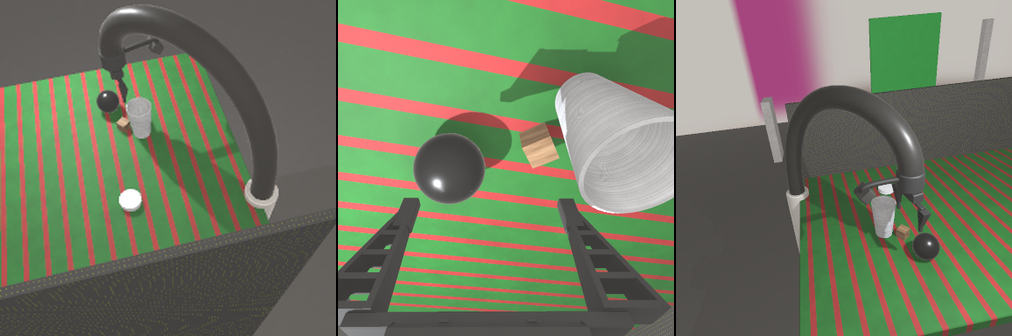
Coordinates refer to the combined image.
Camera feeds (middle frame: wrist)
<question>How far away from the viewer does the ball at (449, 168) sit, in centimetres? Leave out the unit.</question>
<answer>19.4</answer>
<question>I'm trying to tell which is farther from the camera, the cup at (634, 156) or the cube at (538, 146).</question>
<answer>cube</answer>
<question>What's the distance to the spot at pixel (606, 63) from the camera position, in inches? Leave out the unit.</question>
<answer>8.3</answer>
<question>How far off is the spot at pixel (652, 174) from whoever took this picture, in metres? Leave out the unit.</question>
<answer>0.169</answer>
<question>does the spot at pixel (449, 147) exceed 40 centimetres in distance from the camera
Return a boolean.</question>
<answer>False</answer>
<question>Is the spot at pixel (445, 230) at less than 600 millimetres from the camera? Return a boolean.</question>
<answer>True</answer>
